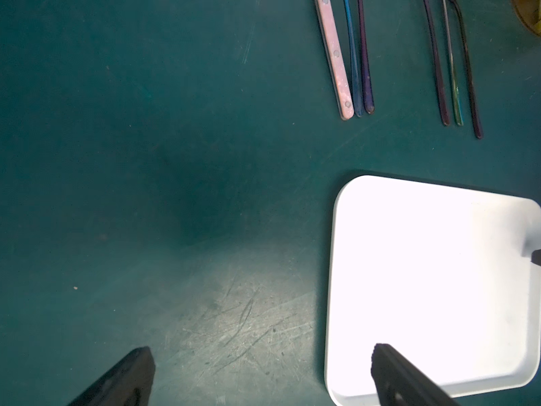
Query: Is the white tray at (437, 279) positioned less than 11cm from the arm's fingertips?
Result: No.
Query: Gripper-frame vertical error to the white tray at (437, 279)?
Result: Down by 9.3cm.
